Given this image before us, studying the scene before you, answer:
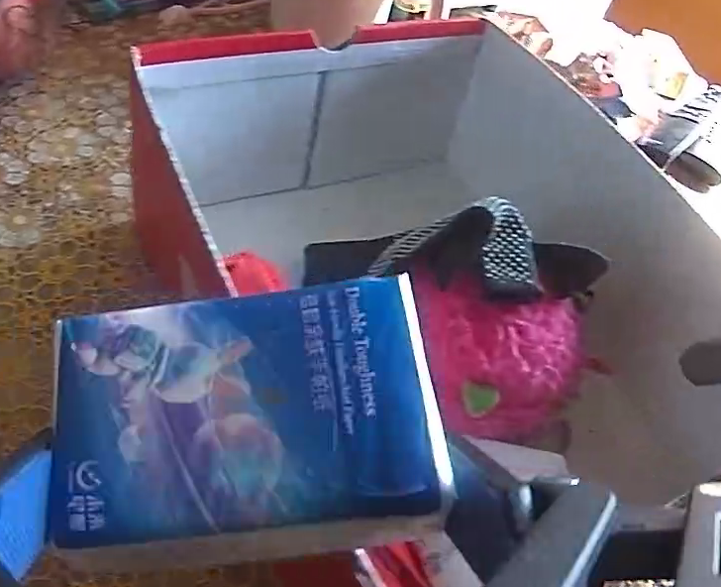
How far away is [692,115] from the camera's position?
0.524 m

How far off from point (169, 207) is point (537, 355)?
0.149 meters

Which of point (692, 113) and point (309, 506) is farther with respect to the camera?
point (692, 113)

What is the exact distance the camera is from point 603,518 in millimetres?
89

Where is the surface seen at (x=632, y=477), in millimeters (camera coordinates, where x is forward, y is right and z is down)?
(321, 128, 85)

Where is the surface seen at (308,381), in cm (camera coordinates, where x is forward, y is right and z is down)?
(12.7, -0.9, 1.5)

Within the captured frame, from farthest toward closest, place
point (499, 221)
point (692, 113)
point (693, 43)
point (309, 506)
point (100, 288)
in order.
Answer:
point (693, 43)
point (692, 113)
point (100, 288)
point (499, 221)
point (309, 506)

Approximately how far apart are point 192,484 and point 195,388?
0.018m

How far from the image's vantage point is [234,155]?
14.49 inches

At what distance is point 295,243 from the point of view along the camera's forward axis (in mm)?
382

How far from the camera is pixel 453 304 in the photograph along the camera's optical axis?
27.1cm

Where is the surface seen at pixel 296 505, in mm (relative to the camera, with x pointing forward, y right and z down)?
(116, -10, 34)

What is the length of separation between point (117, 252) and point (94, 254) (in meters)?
0.012

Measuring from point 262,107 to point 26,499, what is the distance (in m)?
0.277

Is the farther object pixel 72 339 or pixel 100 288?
pixel 100 288

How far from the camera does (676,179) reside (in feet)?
1.650

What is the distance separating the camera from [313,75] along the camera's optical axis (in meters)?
0.352

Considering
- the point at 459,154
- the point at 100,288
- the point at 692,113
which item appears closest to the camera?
the point at 100,288

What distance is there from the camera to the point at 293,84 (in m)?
0.351

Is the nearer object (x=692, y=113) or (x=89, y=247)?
(x=89, y=247)

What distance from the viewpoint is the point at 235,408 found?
0.407 ft

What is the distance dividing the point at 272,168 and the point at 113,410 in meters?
0.278

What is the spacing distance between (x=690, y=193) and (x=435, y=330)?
32.2 cm
